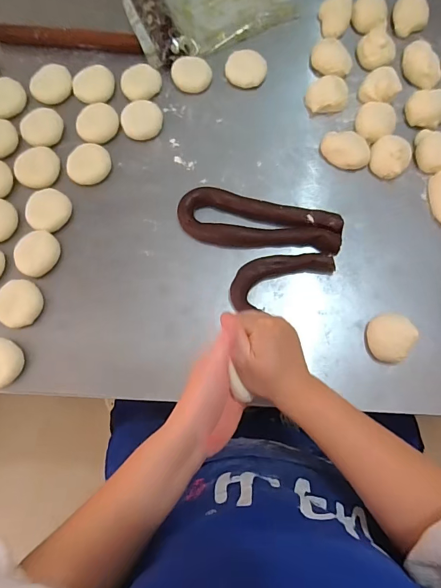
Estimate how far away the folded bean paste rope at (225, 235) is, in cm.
57.8
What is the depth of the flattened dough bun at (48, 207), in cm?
59.4
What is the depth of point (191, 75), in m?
0.644
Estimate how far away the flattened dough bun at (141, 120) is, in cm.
63.1
